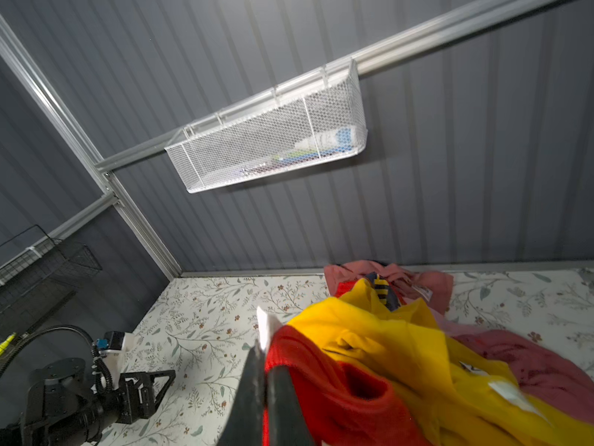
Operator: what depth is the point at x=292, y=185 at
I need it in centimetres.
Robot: That's 62.6 centimetres.
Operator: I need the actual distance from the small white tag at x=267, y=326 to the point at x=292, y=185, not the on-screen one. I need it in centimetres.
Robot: It comes to 54.5 centimetres.
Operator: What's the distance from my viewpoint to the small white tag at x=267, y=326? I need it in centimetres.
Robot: 9.6 centimetres.
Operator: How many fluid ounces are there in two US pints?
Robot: There are 32 US fluid ounces in two US pints.
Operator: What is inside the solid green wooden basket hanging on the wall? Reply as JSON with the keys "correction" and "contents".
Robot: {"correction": "The basket hanging on the wall is white mesh, not solid green wood.", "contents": "a white and blue item, along with some other thin items"}
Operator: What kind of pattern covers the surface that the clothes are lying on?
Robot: A leafy floral print
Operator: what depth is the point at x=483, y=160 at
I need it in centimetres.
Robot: Its depth is about 49.6 centimetres.
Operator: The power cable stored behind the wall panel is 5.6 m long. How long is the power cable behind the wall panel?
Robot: The power cable behind the wall panel is 5.6 m long.
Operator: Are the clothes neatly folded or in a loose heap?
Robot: The clothes are in a loose, crumpled heap.
